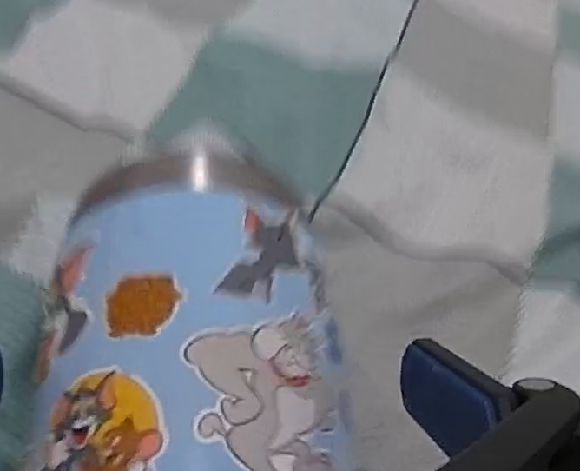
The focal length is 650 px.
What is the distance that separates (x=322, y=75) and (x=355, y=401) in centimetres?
17.8

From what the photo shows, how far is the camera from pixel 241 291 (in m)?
0.14

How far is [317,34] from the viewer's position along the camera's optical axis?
0.35 meters

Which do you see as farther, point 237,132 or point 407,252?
point 237,132

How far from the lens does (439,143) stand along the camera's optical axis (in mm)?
295

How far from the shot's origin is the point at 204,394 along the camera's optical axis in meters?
0.11

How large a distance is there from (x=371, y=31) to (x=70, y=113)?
0.17m

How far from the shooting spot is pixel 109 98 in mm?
293

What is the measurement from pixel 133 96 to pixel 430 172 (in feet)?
0.47

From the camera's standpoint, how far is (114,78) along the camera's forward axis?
303 millimetres

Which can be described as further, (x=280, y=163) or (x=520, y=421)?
(x=280, y=163)

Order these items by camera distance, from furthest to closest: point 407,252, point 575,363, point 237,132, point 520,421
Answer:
1. point 237,132
2. point 407,252
3. point 575,363
4. point 520,421

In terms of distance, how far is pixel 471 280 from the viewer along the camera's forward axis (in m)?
0.24

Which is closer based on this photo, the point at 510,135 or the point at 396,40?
the point at 510,135

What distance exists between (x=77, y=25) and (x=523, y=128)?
0.24 meters

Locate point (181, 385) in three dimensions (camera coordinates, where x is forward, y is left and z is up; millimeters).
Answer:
(117, 20, -28)

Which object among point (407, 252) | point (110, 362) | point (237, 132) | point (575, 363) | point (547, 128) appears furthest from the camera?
point (547, 128)

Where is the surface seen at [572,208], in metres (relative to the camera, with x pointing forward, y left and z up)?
(0.277, -0.130, 0.011)

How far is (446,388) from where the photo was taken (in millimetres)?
118

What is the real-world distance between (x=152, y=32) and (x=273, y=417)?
0.899ft

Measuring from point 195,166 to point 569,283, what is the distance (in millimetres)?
168

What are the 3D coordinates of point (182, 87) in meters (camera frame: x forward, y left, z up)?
(0.307, 0.052, 0.072)

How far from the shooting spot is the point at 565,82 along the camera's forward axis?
358mm
